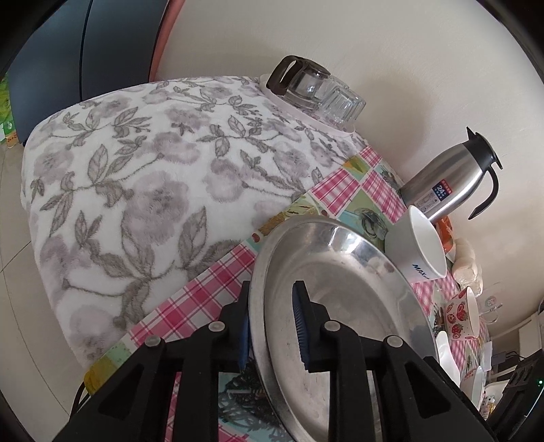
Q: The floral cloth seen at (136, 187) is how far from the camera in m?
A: 0.161 meters
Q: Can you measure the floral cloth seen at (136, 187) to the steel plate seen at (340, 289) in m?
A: 0.213 meters
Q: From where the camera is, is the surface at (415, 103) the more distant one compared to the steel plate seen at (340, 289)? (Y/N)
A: Y
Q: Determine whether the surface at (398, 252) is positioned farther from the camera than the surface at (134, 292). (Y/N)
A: Y
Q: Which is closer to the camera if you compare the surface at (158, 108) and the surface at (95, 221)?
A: the surface at (95, 221)
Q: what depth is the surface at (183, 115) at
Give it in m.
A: 0.238 meters
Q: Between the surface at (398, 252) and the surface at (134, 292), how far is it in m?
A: 0.295 meters
